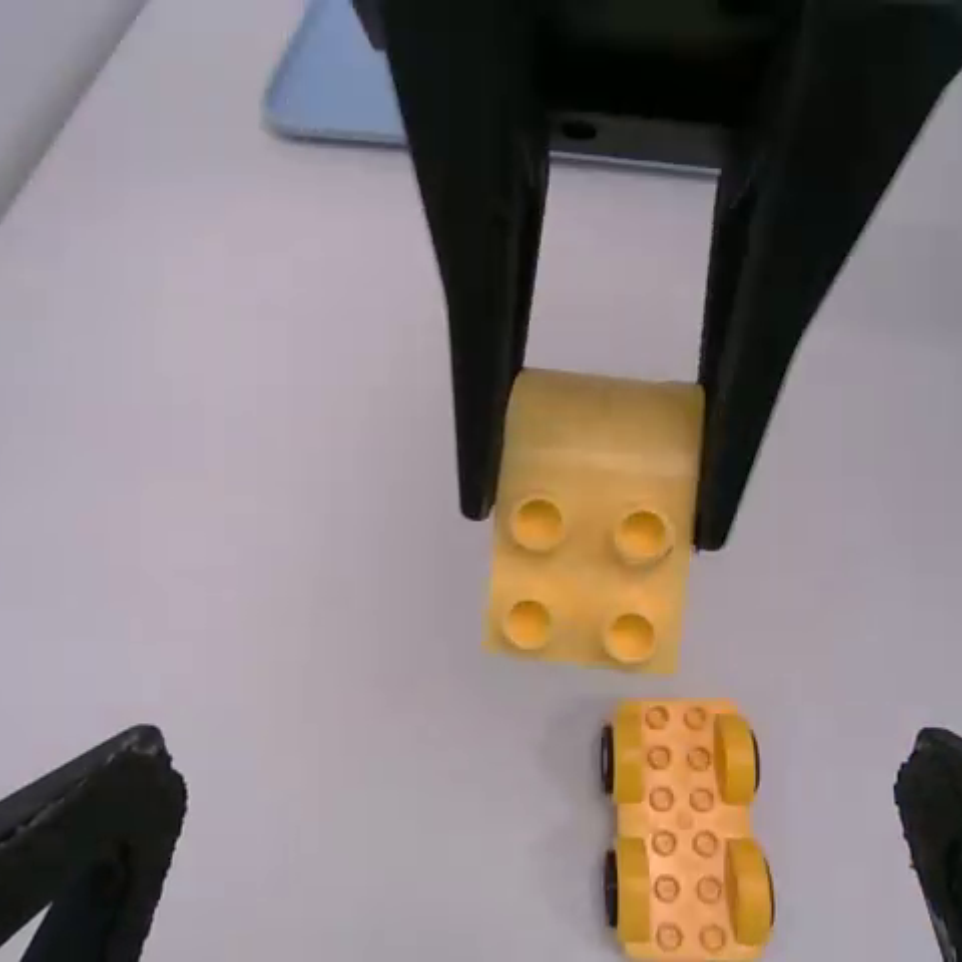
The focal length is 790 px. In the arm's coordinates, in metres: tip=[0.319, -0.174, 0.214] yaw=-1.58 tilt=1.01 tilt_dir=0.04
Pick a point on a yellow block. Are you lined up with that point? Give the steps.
Yellow block: at (600, 469)
Going straight down, the gripper lands at: (579, 905)
Offset right in the picture ~ 0.011 m
Offset up in the picture ~ 0.047 m
Picture right, in the arm's axes = (cos(yaw), sin(yaw)) = (cos(-1.58), sin(-1.58)) = (-0.009, -1.000)
Picture up, in the arm's axes = (-sin(yaw), cos(yaw)) = (1.000, -0.009)
Move = offset right * picture right + offset up * picture up = 0.011 * (-0.009, -1.000) + 0.047 * (1.000, -0.009) = (0.047, -0.011) m
Goal = tip + move = (0.319, -0.174) + (0.047, -0.011) = (0.366, -0.185) m
Length of the move = sqrt(0.047**2 + (-0.011)**2) = 0.048 m
Lined up (within 0.02 m)? 0.048 >= 0.02, so no
